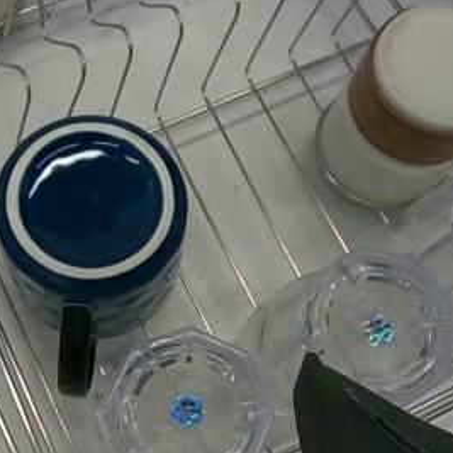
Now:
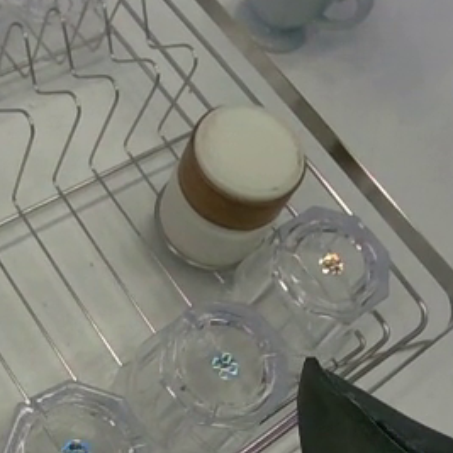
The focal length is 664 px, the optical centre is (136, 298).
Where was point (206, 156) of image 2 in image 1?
[386, 70]
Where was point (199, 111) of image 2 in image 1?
[386, 12]
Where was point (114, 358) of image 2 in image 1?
[249, 299]
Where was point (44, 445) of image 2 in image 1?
[154, 397]
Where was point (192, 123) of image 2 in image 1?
[375, 27]
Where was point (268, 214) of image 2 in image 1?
out of view
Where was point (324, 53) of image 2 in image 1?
out of view
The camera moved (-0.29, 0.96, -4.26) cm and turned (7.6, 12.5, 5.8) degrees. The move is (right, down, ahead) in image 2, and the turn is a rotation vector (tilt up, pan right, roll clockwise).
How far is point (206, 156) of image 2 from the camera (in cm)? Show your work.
In image 1: (386, 70)
Lens distortion: small
With the camera's turn undone = (386, 70) rotated by (-7.6, -12.5, -5.8) degrees = (208, 159)
Shift in y = 159 − 156 = 3 px, too small to triangulate
Depth ≈ 36.6 cm
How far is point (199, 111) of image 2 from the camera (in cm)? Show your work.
In image 1: (386, 12)
Lens distortion: small
With the camera's turn undone = (386, 12) rotated by (-7.6, -12.5, -5.8) degrees = (201, 108)
Shift in y = 108 − 111 = -3 px, too small to triangulate
Depth ≈ 52.1 cm
